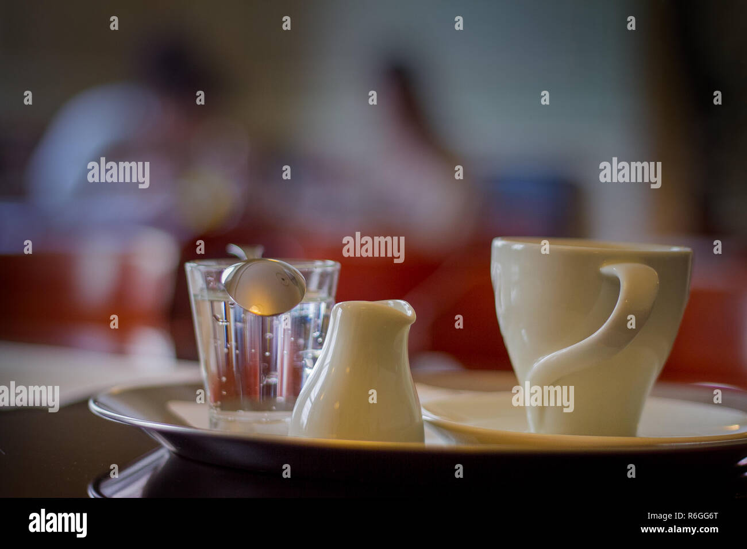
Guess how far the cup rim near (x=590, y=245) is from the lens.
Roughly 0.493 metres.
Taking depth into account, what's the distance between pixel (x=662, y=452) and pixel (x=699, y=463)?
It comes to 0.018 metres.
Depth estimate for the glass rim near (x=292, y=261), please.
0.476 metres from the camera.
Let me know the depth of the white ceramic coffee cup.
Maybe 0.444 metres.
